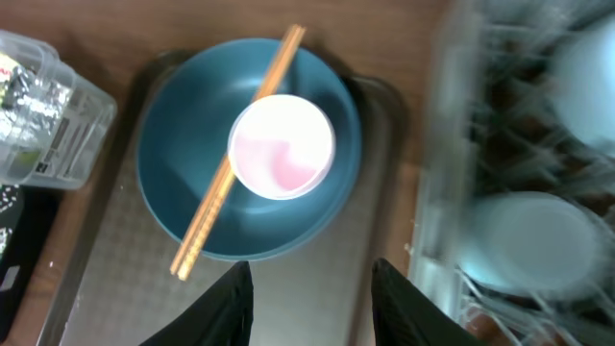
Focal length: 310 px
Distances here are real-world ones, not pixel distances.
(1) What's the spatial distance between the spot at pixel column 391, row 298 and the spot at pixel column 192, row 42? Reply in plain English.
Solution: The direct distance between the spot at pixel column 391, row 298 and the spot at pixel column 192, row 42 works out to 37.1 cm.
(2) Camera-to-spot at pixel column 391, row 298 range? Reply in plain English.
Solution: From the look of it, the spot at pixel column 391, row 298 is 7.3 cm from the camera.
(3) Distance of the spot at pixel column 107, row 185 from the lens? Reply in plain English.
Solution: The spot at pixel column 107, row 185 sits 33.2 cm from the camera.
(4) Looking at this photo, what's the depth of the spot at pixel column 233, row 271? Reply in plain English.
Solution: The camera's distance to the spot at pixel column 233, row 271 comes out to 8.3 cm.
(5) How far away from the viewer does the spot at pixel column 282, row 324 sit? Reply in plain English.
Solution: In this image, the depth of the spot at pixel column 282, row 324 is roughly 28.3 cm.
